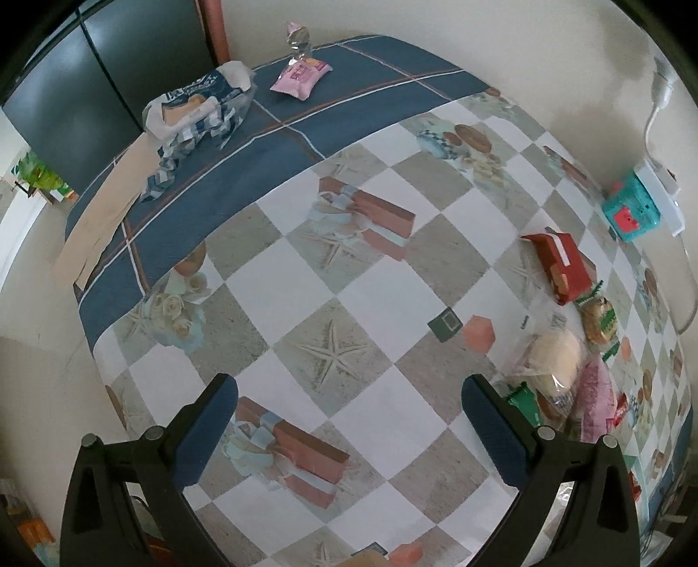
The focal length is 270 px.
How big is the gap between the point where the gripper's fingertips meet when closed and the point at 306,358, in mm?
63

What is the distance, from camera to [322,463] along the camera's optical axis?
0.17 meters

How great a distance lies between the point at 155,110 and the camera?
0.21 meters

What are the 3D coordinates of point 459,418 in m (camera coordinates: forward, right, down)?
(0.176, 0.084, 0.090)

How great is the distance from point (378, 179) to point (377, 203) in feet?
0.09

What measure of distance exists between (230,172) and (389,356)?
229 mm

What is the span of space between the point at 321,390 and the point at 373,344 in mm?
49

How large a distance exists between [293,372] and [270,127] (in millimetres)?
259

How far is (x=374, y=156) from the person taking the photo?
0.24 meters

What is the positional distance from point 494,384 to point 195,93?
46.8 centimetres

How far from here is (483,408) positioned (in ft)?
0.27

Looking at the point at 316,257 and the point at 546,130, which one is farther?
the point at 546,130

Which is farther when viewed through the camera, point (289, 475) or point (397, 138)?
point (397, 138)

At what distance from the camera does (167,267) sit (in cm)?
20.1

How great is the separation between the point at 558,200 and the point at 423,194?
0.20m

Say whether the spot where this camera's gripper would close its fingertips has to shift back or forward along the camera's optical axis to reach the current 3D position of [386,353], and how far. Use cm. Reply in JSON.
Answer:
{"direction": "forward", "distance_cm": 5.8}

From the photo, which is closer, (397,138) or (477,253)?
(477,253)

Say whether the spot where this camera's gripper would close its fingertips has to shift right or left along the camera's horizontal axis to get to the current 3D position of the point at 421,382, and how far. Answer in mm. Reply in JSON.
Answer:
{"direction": "right", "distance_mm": 54}

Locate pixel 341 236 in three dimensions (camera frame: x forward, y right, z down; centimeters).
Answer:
(21.2, -0.5, -5.1)

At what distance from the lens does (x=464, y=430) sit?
174mm

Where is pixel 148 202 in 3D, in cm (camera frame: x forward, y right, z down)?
(22.1, -22.0, -10.7)

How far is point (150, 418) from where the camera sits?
161 mm

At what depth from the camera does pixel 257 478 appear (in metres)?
0.16

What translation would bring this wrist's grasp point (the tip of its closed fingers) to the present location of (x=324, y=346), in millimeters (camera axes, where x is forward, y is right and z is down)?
(58, -17, -1)

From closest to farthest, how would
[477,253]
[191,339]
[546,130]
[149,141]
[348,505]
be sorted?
[348,505] → [191,339] → [477,253] → [149,141] → [546,130]

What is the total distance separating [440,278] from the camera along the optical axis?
20.5 centimetres

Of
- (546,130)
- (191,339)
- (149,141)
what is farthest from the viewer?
(546,130)
